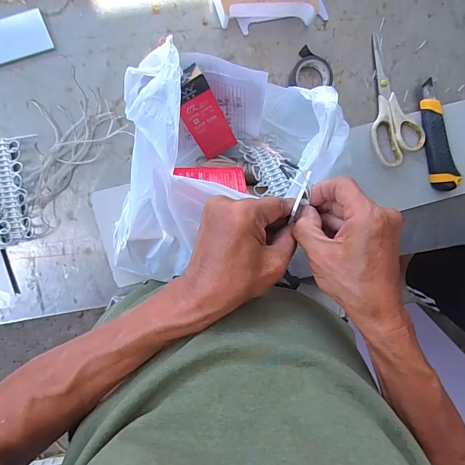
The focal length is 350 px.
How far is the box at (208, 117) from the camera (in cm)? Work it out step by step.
Edge pixels: (183, 70), (225, 151)
Actual size parallel to the image plane ≈ 11.5 cm
Size in pixels = √((225 - 183)² + (151 - 70)²) = 91 px
Distance = focal length · actual size / size in pixels = 350 · 11.5 / 91 = 44.2 cm
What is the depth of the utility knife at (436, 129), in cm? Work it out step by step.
Edge pixels: (423, 82), (451, 190)
Actual size parallel to the image plane ≈ 16.5 cm
Size in pixels = √((451 - 423)² + (190 - 82)²) = 112 px
Distance = focal length · actual size / size in pixels = 350 · 16.5 / 112 = 51.6 cm
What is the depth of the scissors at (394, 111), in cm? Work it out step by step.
Edge pixels: (372, 36), (423, 147)
Actual size parallel to the image plane ≈ 17.8 cm
Size in pixels = √((423 - 372)² + (147 - 36)²) = 122 px
Distance = focal length · actual size / size in pixels = 350 · 17.8 / 122 = 51.1 cm
